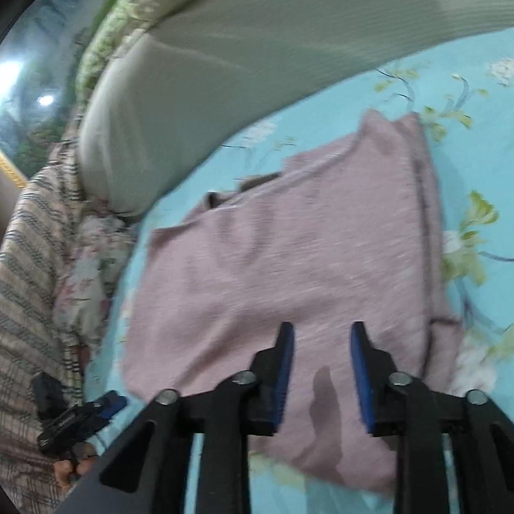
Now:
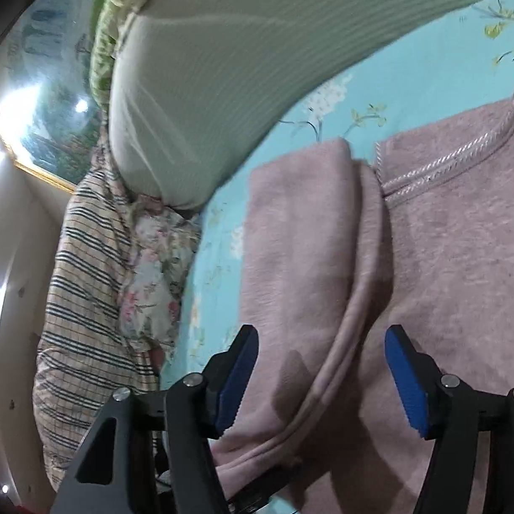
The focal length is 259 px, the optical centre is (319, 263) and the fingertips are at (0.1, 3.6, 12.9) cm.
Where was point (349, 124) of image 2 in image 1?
[270, 148]
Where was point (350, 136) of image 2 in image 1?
[269, 155]
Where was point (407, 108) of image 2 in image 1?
[312, 138]
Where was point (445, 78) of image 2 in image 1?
[343, 119]
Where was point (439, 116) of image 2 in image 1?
[327, 141]
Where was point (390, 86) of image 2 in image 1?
[305, 124]
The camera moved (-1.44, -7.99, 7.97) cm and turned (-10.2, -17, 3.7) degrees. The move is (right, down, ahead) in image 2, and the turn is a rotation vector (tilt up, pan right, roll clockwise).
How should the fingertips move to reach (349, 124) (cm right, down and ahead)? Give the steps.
In image 1: (270, 148)
Lens distortion: too large to triangulate
Depth by eye ≈ 27.2 cm
Right of the camera ≈ 3.4 cm
Down from the camera ≈ -16.3 cm
From the fingertips = (right, down, depth) - fingertips = (3.4, -16.3, 27.2) - (0.1, 3.6, 12.9) = (3.3, -19.9, 14.3) cm
If I closed now, would that point be between the fingertips? no
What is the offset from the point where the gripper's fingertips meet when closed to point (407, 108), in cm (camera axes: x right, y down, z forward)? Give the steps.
In image 1: (312, 138)
Lens distortion: too large to triangulate
Depth by eye ≈ 21.7 cm
Right of the camera ≈ 8.9 cm
Down from the camera ≈ -15.7 cm
From the fingertips = (right, down, depth) - fingertips = (8.9, -15.7, 21.7) - (0.1, 3.6, 12.9) = (8.8, -19.3, 8.8) cm
If I closed now, would that point be between the fingertips? no
